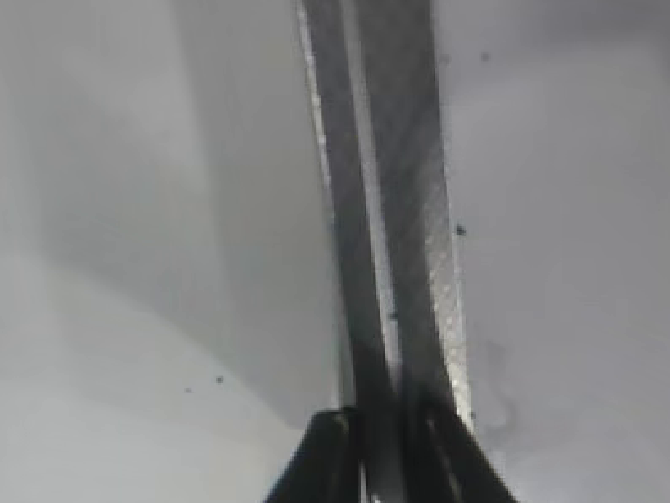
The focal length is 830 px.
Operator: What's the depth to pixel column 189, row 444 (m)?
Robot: I'd estimate 0.15 meters.
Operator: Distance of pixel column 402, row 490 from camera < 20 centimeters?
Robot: Yes
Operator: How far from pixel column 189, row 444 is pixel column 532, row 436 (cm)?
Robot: About 6 centimeters.
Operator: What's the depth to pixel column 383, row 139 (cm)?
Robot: The camera is 12 centimeters from pixel column 383, row 139.
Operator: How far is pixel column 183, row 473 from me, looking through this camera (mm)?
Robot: Approximately 153 millimeters.
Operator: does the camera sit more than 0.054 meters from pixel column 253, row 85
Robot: Yes
